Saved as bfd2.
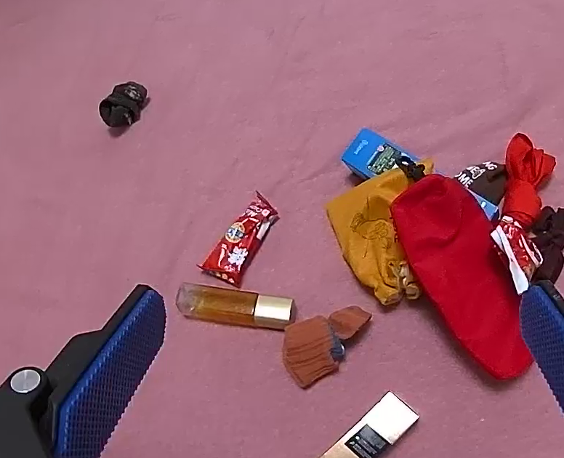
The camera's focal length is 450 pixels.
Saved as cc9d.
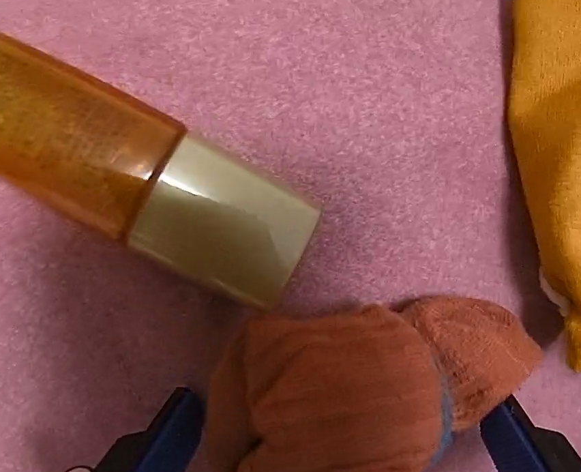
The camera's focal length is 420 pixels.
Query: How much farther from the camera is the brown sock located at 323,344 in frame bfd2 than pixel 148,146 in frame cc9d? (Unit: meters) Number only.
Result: 0.289
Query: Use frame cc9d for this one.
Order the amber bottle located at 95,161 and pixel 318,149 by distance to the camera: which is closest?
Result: amber bottle located at 95,161
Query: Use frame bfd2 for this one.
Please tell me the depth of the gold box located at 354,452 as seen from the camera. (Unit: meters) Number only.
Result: 0.322
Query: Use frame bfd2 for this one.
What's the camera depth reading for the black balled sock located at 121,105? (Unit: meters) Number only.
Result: 0.578
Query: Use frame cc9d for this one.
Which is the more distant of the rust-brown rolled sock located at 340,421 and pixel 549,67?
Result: pixel 549,67
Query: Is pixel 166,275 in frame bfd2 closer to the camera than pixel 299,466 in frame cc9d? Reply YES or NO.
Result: NO
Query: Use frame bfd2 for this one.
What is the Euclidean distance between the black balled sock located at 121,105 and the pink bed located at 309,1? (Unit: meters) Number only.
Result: 0.346
